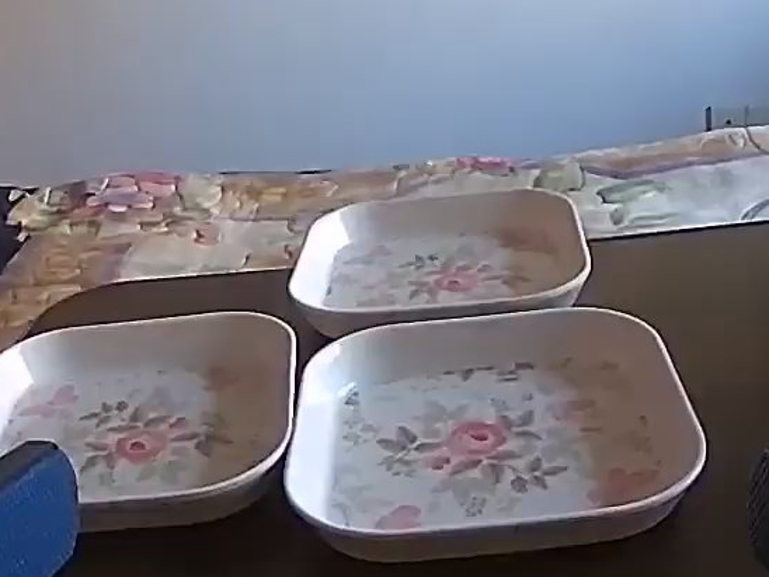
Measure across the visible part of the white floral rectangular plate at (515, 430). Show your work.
Actual size ≈ 14.9 cm
Opposite edges: (289, 452), (694, 416)
Size in pixels = √((694 − 289)² + (452 − 416)²) = 407 px
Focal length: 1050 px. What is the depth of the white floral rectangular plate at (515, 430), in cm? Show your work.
Depth = focal length × actual size / size in pixels = 1050 × 14.9 / 407 = 38.4 cm
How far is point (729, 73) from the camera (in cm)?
218.9
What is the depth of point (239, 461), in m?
0.394
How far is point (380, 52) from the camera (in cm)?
219.9
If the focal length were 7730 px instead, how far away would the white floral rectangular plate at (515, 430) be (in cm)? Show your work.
Depth = focal length × actual size / size in pixels = 7730 × 14.9 / 407 = 283.0 cm
